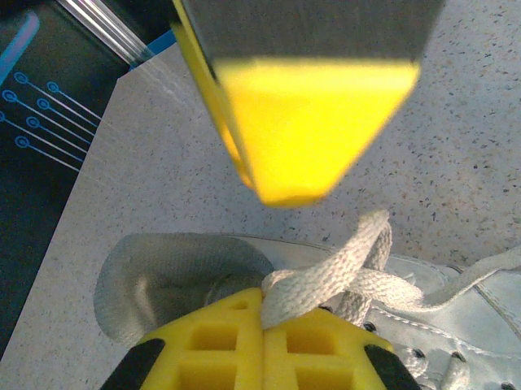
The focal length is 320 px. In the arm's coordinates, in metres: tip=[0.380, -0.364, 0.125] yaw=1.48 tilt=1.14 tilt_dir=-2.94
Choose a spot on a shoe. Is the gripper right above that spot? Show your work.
Shoe: at (449, 318)
Spot straight below the gripper: (375, 352)
Offset right in the picture ≈ 0.044 m
Offset up in the picture ≈ 0.000 m
Picture right, in the arm's axes = (cos(yaw), sin(yaw)) = (cos(1.48), sin(1.48)) = (0.091, 0.996)
Picture up, in the arm's axes = (-sin(yaw), cos(yaw)) = (-0.996, 0.091)
Move = offset right * picture right + offset up * picture up = 0.044 * (0.091, 0.996) + 0.000 * (-0.996, 0.091) = (0.004, 0.044) m
New position = tip + move = (0.380, -0.364) + (0.004, 0.044) = (0.384, -0.320) m
Length of the move = sqrt(0.004^2 + 0.044^2) = 0.044 m
Lined up (within 0.02 m)? 0.044 >= 0.02, so no
